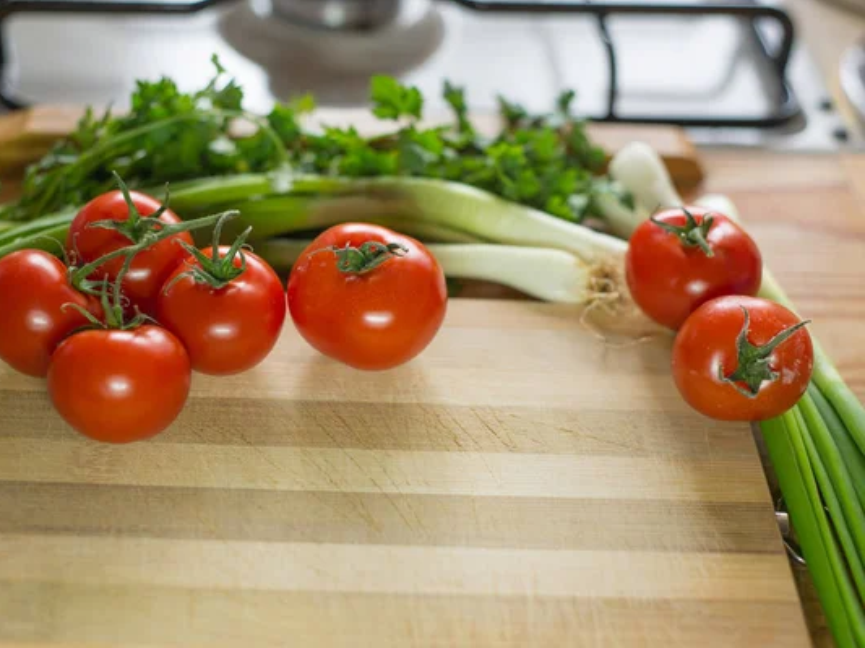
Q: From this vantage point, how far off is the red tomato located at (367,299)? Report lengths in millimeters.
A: 692 millimeters.
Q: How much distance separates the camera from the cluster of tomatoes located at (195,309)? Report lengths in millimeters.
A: 682 millimeters.
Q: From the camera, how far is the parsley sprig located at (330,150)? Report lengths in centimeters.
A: 81.6 centimeters.
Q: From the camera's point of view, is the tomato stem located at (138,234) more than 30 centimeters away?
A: Yep.
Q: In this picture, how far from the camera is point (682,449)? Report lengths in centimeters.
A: 70.2 centimeters.
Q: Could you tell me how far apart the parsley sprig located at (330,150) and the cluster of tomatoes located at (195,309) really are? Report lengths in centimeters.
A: 16.4 centimeters.
